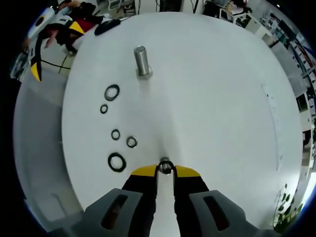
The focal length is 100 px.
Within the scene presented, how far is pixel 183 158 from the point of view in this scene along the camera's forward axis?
0.16 meters

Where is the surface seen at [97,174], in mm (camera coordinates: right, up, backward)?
(-118, -98, -149)

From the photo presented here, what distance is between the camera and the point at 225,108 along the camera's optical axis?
17.7 cm

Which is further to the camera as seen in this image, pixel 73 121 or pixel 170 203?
pixel 73 121

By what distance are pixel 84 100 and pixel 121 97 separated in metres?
0.09

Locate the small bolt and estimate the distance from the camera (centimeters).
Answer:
[165,167], 11.6 centimeters

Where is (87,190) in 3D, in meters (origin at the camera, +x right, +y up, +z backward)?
(-0.152, -0.145, -0.139)

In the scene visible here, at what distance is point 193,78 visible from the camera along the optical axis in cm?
19.0

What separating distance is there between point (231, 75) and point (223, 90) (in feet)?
0.21

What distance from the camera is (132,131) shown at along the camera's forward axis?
0.17 meters

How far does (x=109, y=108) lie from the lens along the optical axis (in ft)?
0.57

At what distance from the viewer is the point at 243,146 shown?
161mm

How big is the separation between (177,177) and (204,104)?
0.459 feet

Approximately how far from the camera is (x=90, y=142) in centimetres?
16.1

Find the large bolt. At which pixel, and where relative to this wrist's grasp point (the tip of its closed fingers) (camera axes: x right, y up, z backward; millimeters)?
[142,60], offset (-35, 156, -17)

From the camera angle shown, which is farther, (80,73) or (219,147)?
(80,73)

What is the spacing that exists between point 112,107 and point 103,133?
0.167 ft

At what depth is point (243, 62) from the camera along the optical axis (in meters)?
0.21

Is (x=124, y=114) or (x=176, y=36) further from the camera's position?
(x=176, y=36)
